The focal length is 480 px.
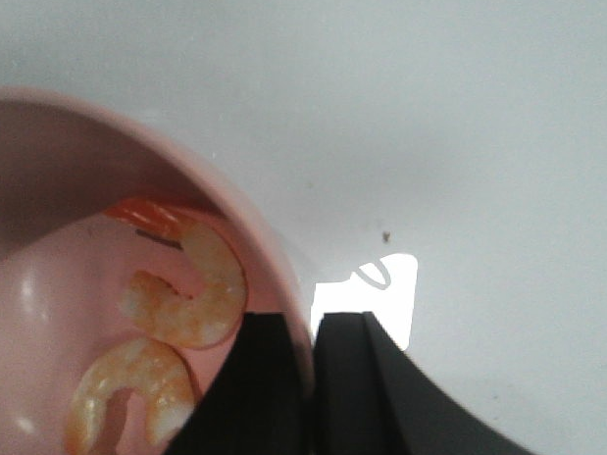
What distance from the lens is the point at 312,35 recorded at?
165 millimetres

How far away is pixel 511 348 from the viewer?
0.189m

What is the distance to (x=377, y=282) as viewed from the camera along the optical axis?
181mm

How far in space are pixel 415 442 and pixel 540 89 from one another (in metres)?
0.147

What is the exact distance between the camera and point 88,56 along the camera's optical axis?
16.6cm

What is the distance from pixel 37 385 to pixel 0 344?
19mm

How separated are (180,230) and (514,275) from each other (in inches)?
4.94

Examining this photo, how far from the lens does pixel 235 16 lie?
16.3 cm

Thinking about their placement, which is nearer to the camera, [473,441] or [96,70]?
[473,441]

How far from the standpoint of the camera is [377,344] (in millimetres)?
93

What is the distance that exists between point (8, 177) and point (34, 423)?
89mm

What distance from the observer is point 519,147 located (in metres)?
0.175

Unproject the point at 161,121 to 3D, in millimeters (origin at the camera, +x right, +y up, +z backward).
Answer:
(-50, 38, -170)

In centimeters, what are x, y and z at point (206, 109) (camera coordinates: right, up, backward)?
(-3.4, 4.2, -17.0)

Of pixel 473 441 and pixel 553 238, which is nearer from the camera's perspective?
pixel 473 441

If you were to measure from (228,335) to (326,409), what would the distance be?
94mm

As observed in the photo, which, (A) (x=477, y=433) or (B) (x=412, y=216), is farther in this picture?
(B) (x=412, y=216)

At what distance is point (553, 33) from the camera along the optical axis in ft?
0.549

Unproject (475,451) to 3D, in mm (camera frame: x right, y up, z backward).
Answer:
(23, -30, -66)

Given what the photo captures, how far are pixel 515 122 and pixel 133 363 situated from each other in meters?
0.162

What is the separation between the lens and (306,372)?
3.53 inches
